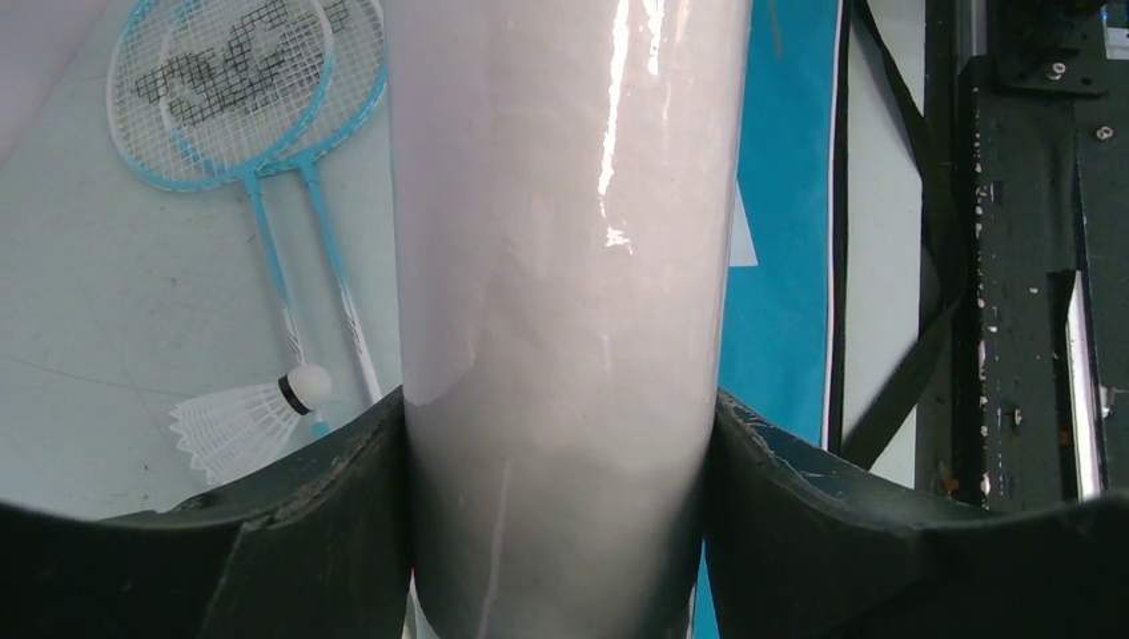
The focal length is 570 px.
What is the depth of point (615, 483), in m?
0.093
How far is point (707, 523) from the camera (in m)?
0.120
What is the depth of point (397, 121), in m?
0.092
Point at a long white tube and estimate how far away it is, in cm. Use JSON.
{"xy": [566, 99], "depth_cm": 7.8}
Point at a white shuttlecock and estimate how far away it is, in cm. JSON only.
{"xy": [237, 422], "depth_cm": 31.7}
